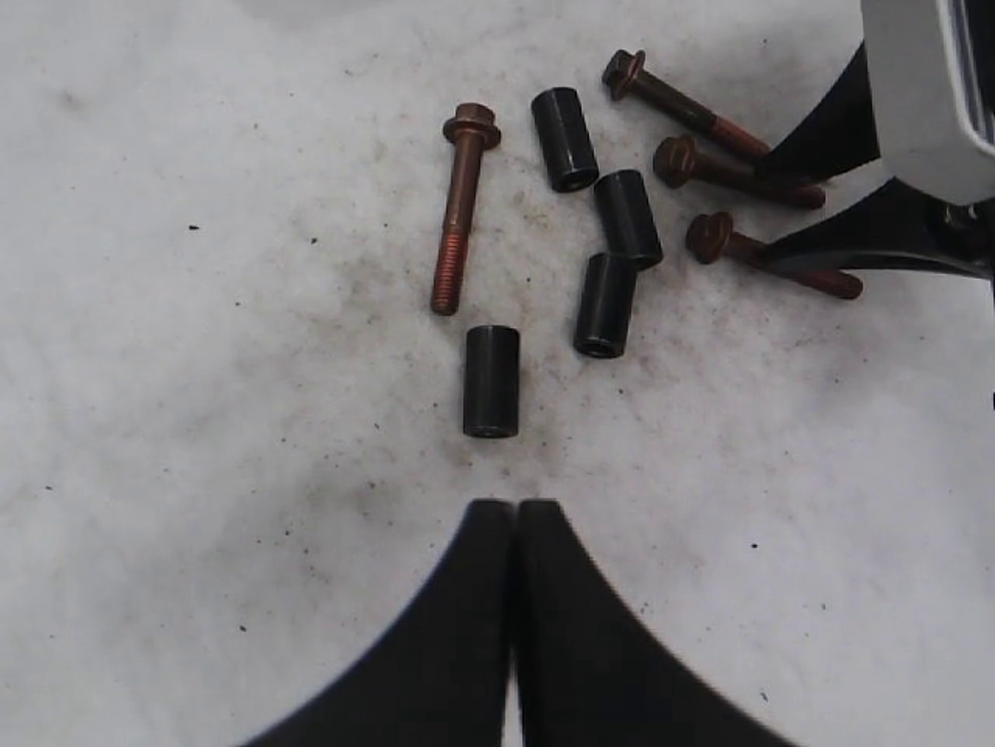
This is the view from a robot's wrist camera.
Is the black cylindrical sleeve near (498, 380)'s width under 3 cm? Yep
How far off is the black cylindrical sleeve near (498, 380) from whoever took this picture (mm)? About 238 mm
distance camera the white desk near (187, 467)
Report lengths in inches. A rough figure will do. About 9 in
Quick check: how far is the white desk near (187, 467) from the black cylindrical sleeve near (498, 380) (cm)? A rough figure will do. About 9 cm
